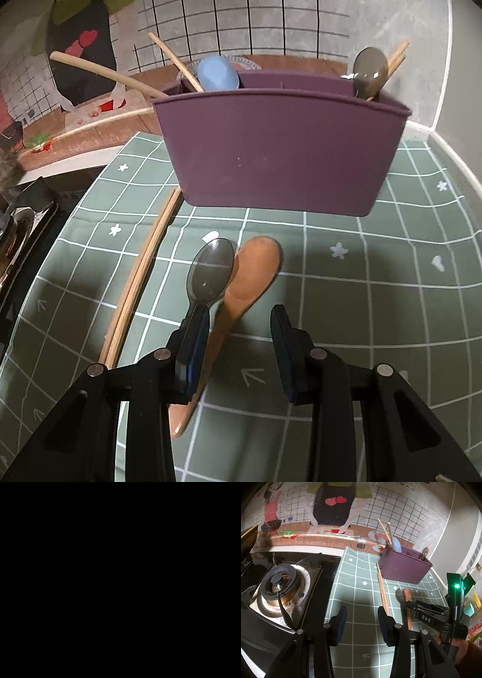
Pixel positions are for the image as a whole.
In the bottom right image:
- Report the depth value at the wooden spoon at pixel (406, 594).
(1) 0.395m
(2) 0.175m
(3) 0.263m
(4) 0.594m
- (3) 0.263m
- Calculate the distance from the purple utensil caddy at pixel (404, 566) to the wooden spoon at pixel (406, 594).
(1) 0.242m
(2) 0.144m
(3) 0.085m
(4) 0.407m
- (3) 0.085m
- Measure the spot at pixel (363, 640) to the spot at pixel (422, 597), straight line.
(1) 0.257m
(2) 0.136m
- (1) 0.257m
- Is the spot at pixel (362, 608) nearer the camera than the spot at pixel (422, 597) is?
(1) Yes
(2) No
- (1) Yes
